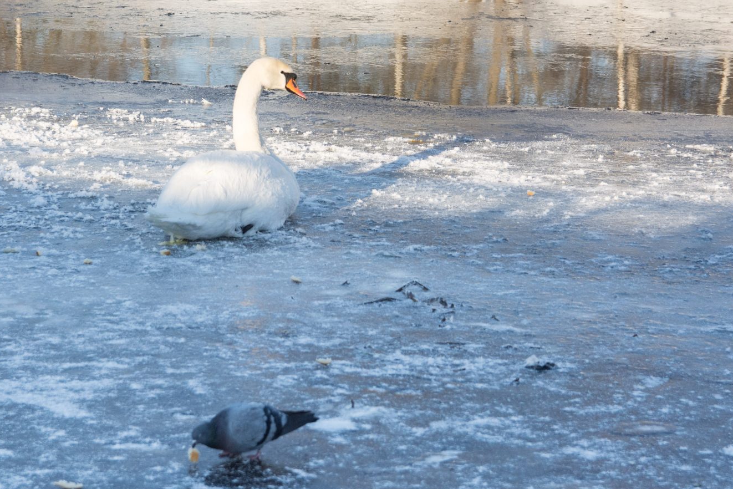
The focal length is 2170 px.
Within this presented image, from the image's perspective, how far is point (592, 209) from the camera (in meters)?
13.5

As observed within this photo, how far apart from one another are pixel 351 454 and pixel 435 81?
563 inches

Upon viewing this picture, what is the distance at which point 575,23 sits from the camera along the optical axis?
2728 cm

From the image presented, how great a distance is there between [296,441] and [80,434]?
765mm

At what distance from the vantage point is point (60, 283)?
10.6 meters

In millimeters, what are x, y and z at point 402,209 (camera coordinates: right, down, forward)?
(221, -218, 13450)

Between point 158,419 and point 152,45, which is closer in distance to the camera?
point 158,419

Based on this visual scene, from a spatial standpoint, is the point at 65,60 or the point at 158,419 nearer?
the point at 158,419

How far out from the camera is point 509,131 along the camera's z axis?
697 inches

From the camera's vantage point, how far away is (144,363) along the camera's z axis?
884 centimetres

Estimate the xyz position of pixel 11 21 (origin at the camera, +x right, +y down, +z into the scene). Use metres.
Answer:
(-4.38, -2.75, 26.68)

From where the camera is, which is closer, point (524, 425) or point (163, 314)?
point (524, 425)

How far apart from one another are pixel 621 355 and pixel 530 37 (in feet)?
54.4

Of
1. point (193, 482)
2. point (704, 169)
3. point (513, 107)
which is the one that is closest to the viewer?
point (193, 482)

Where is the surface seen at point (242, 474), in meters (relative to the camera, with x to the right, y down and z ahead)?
(-0.41, 0.77, 7.24)

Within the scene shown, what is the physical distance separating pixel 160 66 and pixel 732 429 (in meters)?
14.9

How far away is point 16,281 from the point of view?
1070cm

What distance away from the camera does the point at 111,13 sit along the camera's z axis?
27.6 meters

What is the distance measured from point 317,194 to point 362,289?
340 cm

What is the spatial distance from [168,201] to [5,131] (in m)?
5.07

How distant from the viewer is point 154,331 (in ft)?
31.2

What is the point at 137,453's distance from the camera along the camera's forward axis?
292 inches

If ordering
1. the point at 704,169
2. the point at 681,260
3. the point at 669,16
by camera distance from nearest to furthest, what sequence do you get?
the point at 681,260, the point at 704,169, the point at 669,16
